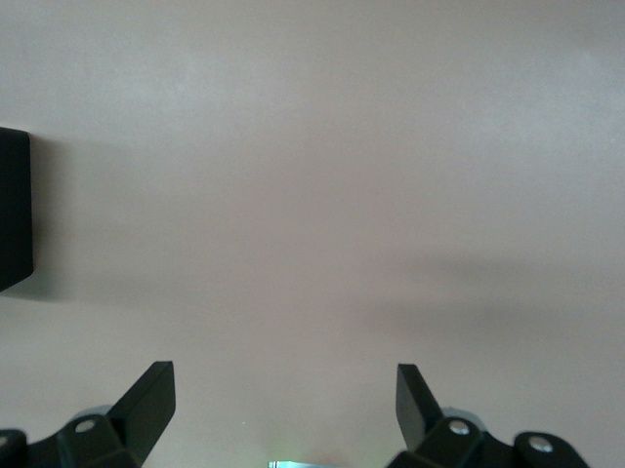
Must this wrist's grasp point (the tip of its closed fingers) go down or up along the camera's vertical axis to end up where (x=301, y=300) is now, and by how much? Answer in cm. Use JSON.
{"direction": "down", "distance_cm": 4.1}

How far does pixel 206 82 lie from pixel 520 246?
51.1 centimetres

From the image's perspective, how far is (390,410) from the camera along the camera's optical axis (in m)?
0.622

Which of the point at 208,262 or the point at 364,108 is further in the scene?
the point at 208,262

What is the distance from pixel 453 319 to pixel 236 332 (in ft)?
1.118

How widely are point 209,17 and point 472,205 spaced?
1.472 feet

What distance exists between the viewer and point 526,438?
98mm

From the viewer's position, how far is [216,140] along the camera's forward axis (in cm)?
53.8

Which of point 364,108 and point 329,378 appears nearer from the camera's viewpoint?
point 364,108

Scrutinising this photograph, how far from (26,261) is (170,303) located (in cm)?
21.9

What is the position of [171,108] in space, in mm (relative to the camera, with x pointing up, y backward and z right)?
(179, -530, -203)

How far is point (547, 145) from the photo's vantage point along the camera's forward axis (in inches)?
20.70

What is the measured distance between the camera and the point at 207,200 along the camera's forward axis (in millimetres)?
556

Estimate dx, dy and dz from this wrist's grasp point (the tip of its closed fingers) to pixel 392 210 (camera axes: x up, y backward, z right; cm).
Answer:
(9.7, -38.8, 12.3)

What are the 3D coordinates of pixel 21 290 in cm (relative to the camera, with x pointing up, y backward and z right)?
(-8.7, -59.4, -46.5)

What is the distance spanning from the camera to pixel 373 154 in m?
0.536

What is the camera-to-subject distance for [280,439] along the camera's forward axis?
0.641 m

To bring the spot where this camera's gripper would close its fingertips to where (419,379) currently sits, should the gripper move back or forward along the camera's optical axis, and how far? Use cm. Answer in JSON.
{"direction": "back", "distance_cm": 3.2}

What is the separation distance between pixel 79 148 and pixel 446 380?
26.23 inches

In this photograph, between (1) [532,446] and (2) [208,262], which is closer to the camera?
(1) [532,446]

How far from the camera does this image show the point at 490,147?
0.529 m

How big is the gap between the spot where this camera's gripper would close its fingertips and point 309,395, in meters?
0.500

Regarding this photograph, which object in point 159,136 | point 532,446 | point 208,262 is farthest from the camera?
point 208,262

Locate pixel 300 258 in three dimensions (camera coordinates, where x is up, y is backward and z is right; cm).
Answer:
(-3.5, -57.1, -2.2)

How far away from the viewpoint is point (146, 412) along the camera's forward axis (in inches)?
4.92

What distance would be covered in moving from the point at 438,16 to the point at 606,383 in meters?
0.619

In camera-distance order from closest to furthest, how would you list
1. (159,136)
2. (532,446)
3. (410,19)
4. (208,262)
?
(532,446), (410,19), (159,136), (208,262)
